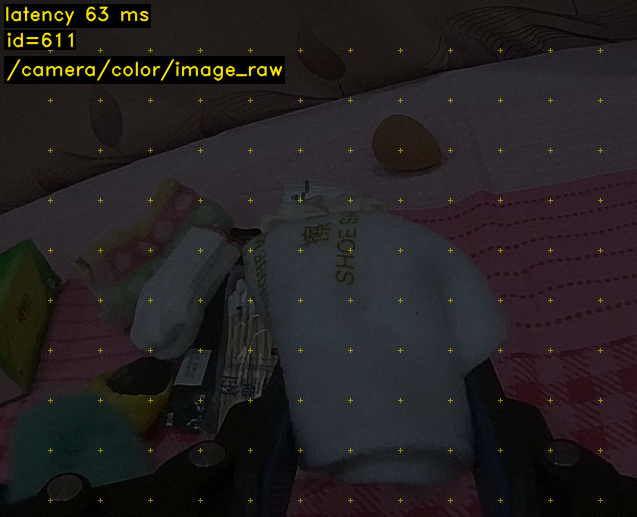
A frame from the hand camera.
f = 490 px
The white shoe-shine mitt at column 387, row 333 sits 9.9 centimetres from the camera.
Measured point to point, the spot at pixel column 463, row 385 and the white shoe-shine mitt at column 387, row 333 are 2.0 centimetres apart.
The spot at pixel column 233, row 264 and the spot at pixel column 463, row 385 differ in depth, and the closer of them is the spot at pixel column 463, row 385.
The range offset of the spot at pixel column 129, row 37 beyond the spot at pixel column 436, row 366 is 38.0 centimetres.
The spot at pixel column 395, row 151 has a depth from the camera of 35.1 centimetres.
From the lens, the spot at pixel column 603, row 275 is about 22.9 centimetres away.
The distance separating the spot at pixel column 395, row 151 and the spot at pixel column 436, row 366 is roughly 27.6 centimetres.
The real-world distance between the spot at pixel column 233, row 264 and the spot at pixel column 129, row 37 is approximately 34.8 centimetres.
